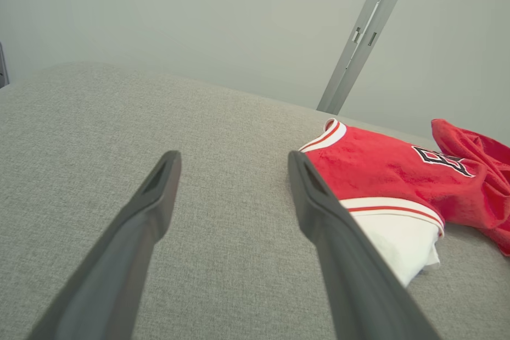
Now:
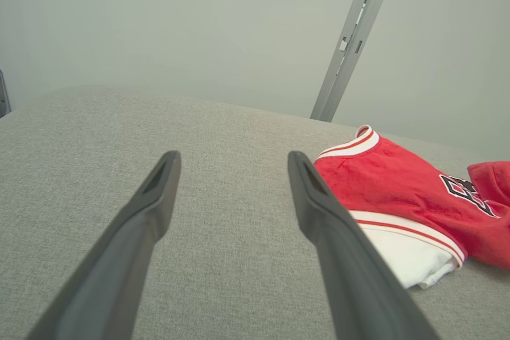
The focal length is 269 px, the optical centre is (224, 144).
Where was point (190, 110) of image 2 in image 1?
[195, 94]
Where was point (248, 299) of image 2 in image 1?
[251, 300]
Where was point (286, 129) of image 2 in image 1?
[295, 120]
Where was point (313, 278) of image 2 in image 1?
[320, 280]
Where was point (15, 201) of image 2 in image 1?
[5, 181]
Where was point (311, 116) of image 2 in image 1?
[318, 107]
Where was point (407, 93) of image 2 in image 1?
[418, 91]
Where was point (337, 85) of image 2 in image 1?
[347, 78]
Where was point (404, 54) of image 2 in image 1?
[418, 49]
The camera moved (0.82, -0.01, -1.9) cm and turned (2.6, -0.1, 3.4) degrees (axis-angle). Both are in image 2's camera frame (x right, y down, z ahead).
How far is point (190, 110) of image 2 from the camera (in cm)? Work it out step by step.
Match in image 1: (195, 94)
Lens distortion: small
Corrected for the turn = (195, 94) rotated by (-2.6, 0.1, -3.4) degrees = (193, 108)
Parallax in x = 193 - 190 = 3 px, too small to triangulate
Depth ≈ 44.9 cm
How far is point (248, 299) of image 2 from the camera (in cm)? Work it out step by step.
Match in image 1: (251, 300)
Lens distortion: small
Corrected for the turn = (251, 300) rotated by (-2.6, 0.1, -3.4) degrees = (262, 315)
Parallax in y = 315 - 299 = 16 px
Pixels from centre = 315 - 144 = 171 px
Depth = (focal length * move down - pixels from centre * move ahead) / parallax = (269 * (-0.01) - 171 * (-1.9)) / 16 = (-2.69 - (-324.9)) / 16 = 322.21 / 16 = 20.1 cm
